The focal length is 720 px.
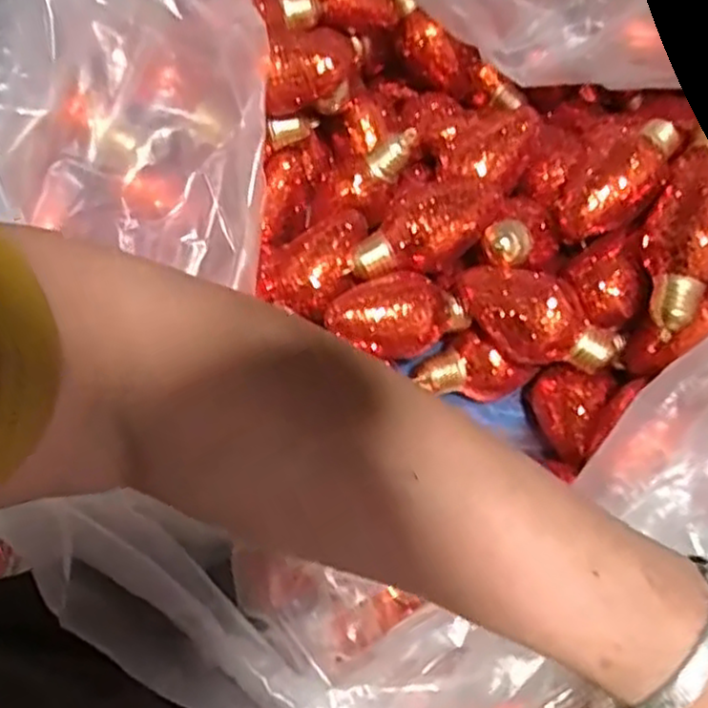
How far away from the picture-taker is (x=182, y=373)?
19.3 centimetres

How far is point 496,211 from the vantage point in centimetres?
43.9

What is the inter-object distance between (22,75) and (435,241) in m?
0.237

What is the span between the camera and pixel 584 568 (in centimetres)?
20.0

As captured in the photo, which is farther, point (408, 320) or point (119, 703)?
point (408, 320)

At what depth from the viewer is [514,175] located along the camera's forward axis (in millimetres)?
460

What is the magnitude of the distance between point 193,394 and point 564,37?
394 millimetres

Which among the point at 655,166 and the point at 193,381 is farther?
the point at 655,166

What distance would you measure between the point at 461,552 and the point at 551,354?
246 millimetres

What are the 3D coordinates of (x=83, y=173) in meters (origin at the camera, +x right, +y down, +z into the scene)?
(-0.147, -0.098, 0.393)

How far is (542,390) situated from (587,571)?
0.866ft

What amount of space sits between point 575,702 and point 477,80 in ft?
1.463

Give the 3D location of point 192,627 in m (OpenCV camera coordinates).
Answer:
(-0.080, 0.135, 0.358)

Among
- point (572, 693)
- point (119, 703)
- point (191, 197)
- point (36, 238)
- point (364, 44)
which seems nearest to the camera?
point (36, 238)

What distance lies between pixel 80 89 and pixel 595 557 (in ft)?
1.180

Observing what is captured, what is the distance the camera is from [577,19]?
0.469 m

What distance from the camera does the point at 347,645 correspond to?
37.9cm

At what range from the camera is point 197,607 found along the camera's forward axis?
35.8cm

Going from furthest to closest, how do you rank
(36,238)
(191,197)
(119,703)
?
(191,197)
(119,703)
(36,238)

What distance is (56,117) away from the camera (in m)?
0.404

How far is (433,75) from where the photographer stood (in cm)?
55.7

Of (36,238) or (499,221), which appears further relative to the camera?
(499,221)

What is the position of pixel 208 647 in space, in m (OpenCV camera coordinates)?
(-0.072, 0.144, 0.356)
